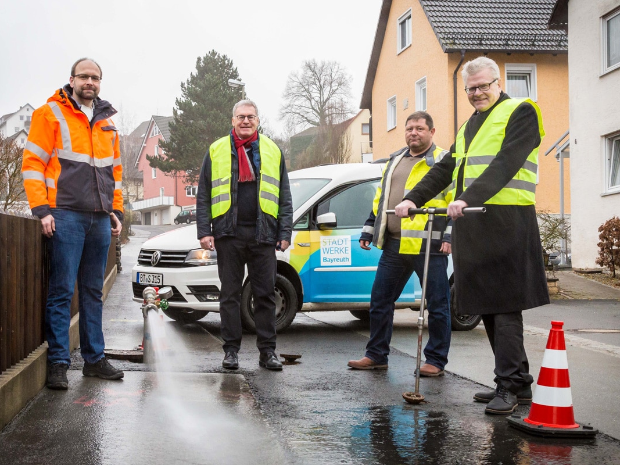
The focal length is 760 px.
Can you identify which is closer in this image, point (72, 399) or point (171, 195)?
point (72, 399)

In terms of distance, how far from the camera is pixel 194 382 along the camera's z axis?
5370 mm

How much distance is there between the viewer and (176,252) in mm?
8373

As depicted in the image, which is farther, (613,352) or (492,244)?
(613,352)

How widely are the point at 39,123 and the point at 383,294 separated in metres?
2.93

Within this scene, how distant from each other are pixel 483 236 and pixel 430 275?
1.37 meters

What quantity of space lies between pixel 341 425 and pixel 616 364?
3.39m

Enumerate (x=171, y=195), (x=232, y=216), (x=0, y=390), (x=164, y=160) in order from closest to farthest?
(x=0, y=390) < (x=232, y=216) < (x=164, y=160) < (x=171, y=195)

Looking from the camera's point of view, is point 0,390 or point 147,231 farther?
point 147,231

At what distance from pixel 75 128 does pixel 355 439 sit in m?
2.77

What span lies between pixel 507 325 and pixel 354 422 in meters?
1.18

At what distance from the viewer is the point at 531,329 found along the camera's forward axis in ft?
30.2

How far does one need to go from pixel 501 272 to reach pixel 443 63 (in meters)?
20.9

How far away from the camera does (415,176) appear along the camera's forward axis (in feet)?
20.5

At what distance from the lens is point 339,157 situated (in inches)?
1761

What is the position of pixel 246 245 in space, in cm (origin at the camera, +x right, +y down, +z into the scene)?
(-52, 11, 619)

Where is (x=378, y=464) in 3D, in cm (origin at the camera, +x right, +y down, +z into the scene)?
(32, 108, 356)

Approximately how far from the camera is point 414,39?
2732cm

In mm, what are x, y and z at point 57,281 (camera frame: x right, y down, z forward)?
(-1688, 324, 5104)

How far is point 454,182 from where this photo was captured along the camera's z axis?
5.27 meters

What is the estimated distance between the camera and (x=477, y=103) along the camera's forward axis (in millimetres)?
4997

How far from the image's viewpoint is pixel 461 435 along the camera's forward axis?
13.5 ft

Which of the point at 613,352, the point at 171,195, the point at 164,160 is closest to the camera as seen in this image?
the point at 613,352
